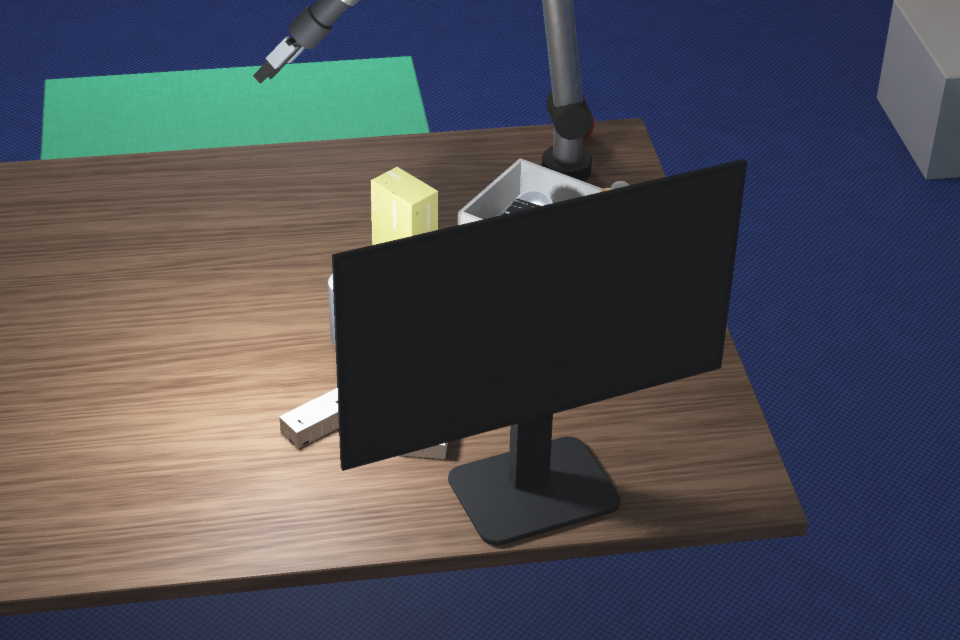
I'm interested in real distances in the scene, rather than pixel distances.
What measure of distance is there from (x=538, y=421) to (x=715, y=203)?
0.406 meters

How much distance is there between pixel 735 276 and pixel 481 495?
191.7 cm

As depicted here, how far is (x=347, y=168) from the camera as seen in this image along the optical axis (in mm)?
3391

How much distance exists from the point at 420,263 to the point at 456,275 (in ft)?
0.198

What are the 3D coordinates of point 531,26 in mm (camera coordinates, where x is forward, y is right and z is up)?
(5422, 150, 856)

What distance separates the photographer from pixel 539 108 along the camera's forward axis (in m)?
5.072

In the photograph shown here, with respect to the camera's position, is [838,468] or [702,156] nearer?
[838,468]

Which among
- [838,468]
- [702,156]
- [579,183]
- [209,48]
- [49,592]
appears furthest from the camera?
[209,48]

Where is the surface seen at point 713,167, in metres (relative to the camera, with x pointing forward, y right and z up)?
(2.492, 0.313, 0.204)

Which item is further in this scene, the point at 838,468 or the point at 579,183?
the point at 838,468

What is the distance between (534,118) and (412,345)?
104.19 inches

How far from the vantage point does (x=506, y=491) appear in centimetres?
272.0

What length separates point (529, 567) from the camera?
372.4cm

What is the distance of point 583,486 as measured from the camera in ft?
8.960

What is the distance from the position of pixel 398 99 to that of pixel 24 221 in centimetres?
134.8

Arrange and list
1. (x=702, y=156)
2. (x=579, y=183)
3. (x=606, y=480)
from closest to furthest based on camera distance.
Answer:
(x=606, y=480) < (x=579, y=183) < (x=702, y=156)

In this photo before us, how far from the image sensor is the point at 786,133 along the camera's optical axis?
4.994 metres

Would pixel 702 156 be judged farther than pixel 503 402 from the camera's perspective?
Yes

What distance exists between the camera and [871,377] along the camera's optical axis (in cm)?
420.3

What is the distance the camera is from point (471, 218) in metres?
3.148

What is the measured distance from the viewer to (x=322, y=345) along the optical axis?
2992 millimetres

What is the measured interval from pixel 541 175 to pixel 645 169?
235 millimetres

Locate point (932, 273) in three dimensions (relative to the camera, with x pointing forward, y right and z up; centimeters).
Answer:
(451.4, 109.9, 11.3)
